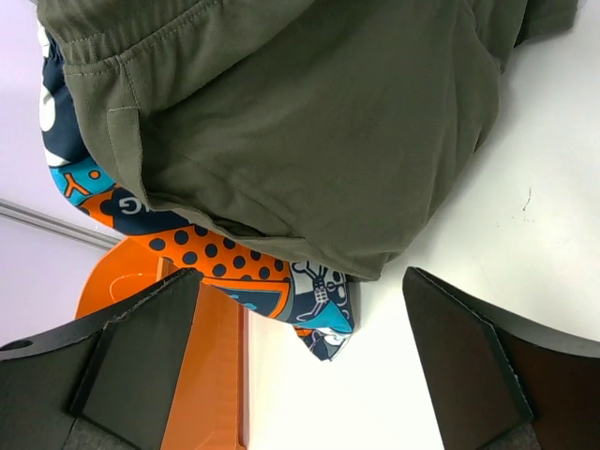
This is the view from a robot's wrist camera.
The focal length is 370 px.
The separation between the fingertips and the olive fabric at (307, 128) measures 13.1 centimetres.
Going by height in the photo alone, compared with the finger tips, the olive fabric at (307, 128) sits higher.
